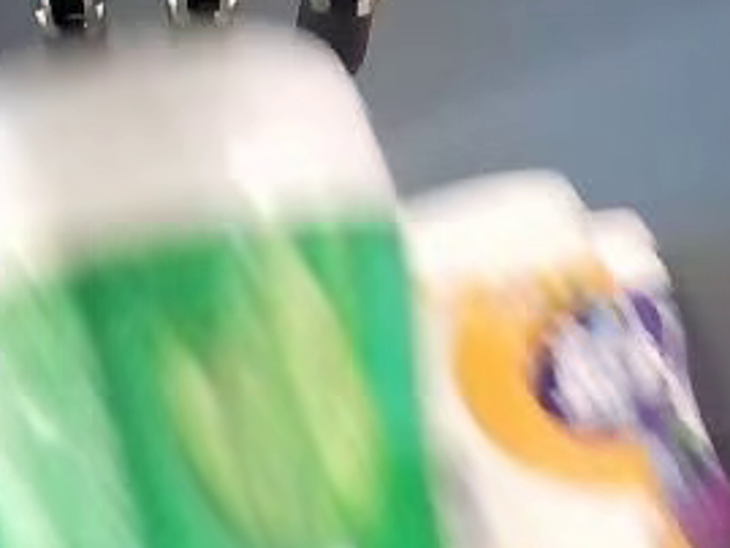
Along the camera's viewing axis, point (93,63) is 8.4 centimeters out.
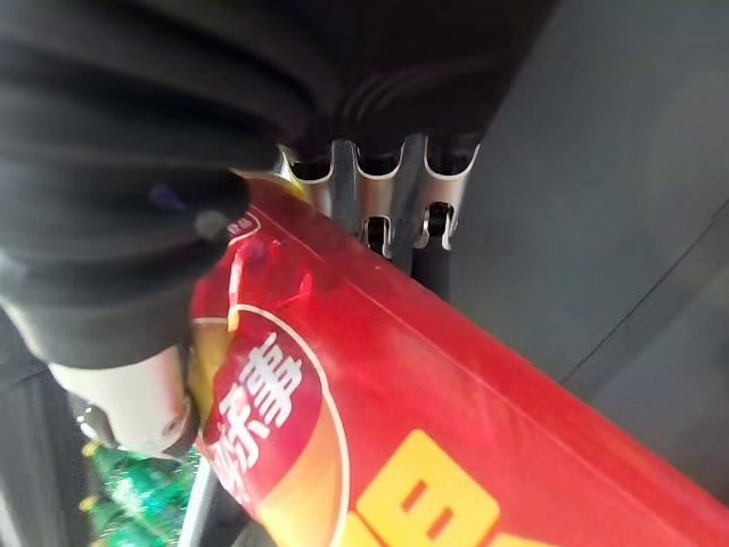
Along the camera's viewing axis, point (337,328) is 8.1 centimeters out.
